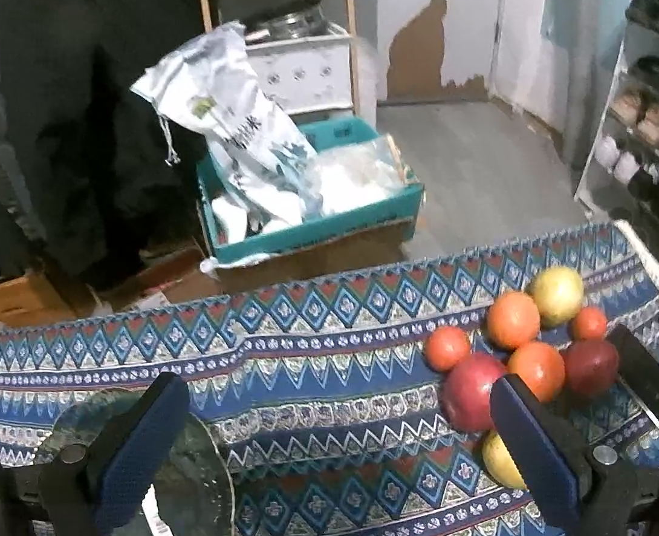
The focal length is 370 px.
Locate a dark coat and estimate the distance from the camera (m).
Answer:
(55, 72), 0.369 m

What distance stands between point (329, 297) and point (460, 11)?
164.1 centimetres

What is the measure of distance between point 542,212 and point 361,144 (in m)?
0.868

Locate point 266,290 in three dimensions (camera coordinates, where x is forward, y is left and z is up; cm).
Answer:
(42.2, 7.2, -2.5)

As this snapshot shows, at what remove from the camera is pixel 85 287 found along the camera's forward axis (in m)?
0.850

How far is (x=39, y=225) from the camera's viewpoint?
19.63 inches

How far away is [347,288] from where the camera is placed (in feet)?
1.399

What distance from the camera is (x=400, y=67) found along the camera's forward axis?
1.518m

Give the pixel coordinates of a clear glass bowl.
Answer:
(182, 502)

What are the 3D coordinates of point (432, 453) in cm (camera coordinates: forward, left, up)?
(31.3, -9.8, -17.7)

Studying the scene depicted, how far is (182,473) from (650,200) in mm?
1270

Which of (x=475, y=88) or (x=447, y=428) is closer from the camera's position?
(x=447, y=428)

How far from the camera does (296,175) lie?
23.79 inches

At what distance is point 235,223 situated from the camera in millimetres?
607

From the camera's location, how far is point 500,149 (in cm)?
136.6

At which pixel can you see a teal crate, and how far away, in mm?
(315,224), 553 mm

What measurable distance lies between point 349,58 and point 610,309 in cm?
65.8

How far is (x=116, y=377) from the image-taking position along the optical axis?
0.377m

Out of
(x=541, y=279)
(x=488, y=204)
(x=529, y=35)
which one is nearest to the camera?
(x=541, y=279)

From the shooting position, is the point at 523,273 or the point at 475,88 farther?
the point at 475,88
